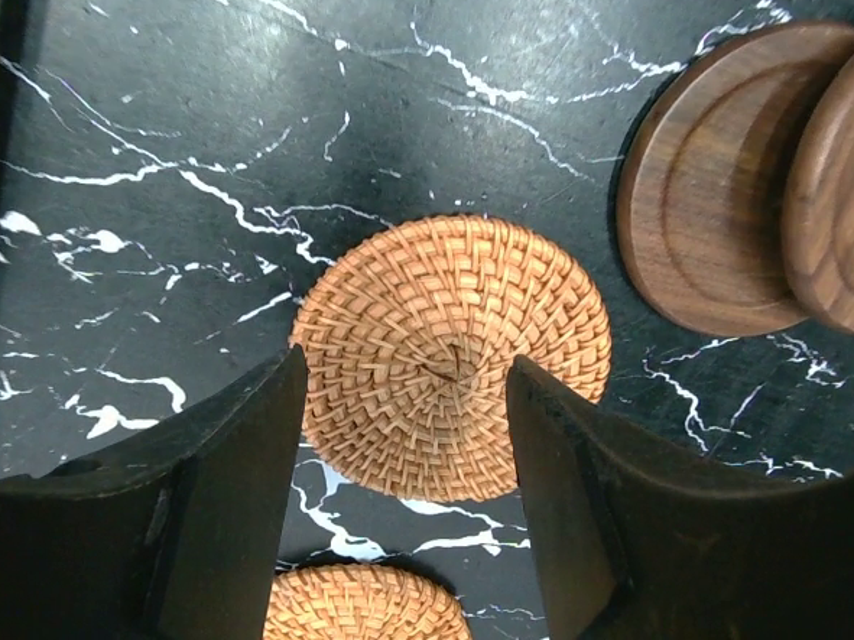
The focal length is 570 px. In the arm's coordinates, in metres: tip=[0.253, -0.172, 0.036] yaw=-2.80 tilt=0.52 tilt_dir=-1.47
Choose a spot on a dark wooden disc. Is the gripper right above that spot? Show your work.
Dark wooden disc: at (833, 205)
Where the gripper would land: (396, 341)
Error right in the image ≈ 0.109 m
Error up in the image ≈ 0.042 m
Image right, in the arm's axes = (cos(yaw), sin(yaw)) = (cos(-2.80), sin(-2.80)) = (-0.942, -0.335)
Image up, in the arm's axes = (-sin(yaw), cos(yaw)) = (0.335, -0.942)
Move = error right × image right + error up × image up = 0.109 × (-0.942, -0.335) + 0.042 × (0.335, -0.942) = (-0.089, -0.076) m
Target = tip + move = (0.253, -0.172) + (-0.089, -0.076) = (0.164, -0.248) m
Distance to move = √((-0.089)² + (-0.076)²) = 0.117 m
Lined up (within 0.02 m)? 0.117 ≥ 0.02, so no
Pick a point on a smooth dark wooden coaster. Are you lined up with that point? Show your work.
Smooth dark wooden coaster: at (714, 148)
Where the gripper would land: (396, 341)
Error right in the image ≈ 0.087 m
Error up in the image ≈ 0.054 m
Image right, in the arm's axes = (cos(yaw), sin(yaw)) = (cos(-2.80), sin(-2.80)) = (-0.942, -0.335)
Image up, in the arm's axes = (-sin(yaw), cos(yaw)) = (0.335, -0.942)
Move = error right × image right + error up × image up = 0.087 × (-0.942, -0.335) + 0.054 × (0.335, -0.942) = (-0.064, -0.080) m
Target = tip + move = (0.253, -0.172) + (-0.064, -0.080) = (0.189, -0.252) m
Distance to move = √((-0.064)² + (-0.080)²) = 0.102 m
Lined up (within 0.02 m)? 0.102 ≥ 0.02, so no
